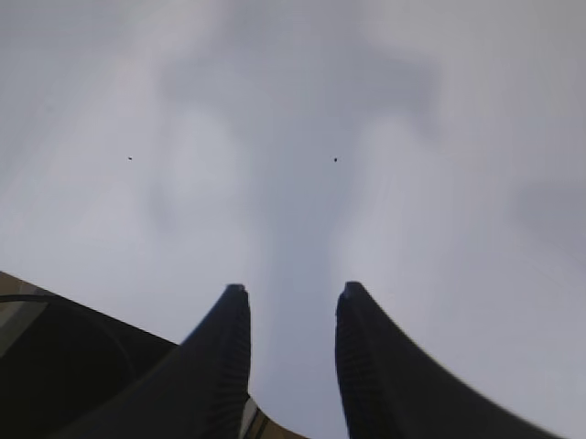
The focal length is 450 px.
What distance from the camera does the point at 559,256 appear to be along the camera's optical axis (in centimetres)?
27.3

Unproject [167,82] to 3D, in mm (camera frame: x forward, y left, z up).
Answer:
(280, 80, 74)

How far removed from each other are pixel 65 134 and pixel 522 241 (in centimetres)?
29.3

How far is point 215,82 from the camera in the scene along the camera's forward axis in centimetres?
27.8

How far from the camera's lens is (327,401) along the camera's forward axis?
0.296m

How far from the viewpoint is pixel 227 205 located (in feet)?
0.940

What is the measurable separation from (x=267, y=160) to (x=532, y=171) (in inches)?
6.24

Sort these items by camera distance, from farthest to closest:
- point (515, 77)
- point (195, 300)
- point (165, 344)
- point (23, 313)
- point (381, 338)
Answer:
point (23, 313) > point (165, 344) > point (195, 300) > point (515, 77) > point (381, 338)

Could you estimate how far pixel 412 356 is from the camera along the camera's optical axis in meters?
0.082

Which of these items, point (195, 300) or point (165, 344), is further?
point (165, 344)

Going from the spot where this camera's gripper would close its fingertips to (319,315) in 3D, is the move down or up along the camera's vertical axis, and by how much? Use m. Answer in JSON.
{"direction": "down", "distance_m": 0.048}

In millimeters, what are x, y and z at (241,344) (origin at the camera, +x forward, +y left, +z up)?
(102, 12, -32)

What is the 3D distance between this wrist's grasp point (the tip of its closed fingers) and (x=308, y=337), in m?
0.183

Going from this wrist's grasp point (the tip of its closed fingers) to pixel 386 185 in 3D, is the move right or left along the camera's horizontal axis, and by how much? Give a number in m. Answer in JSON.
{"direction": "right", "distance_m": 0.058}

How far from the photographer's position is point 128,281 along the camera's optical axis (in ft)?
0.979

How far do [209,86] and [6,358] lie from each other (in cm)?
41.9

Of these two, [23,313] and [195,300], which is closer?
[195,300]

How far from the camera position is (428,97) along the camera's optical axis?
0.268 meters

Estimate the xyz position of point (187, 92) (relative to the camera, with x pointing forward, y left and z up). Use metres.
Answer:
(0.280, 0.067, 0.068)

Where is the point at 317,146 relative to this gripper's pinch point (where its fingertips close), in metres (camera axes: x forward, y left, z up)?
(0.156, -0.015, 0.060)

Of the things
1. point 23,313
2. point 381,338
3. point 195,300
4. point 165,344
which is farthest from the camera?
point 23,313

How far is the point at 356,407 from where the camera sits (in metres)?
0.095

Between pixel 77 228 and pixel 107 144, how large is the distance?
0.196 feet

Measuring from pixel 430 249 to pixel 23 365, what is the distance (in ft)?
1.504

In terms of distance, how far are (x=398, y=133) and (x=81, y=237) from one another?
21.4 centimetres

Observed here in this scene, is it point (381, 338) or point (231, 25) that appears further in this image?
point (231, 25)

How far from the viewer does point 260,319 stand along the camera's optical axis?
0.294 meters
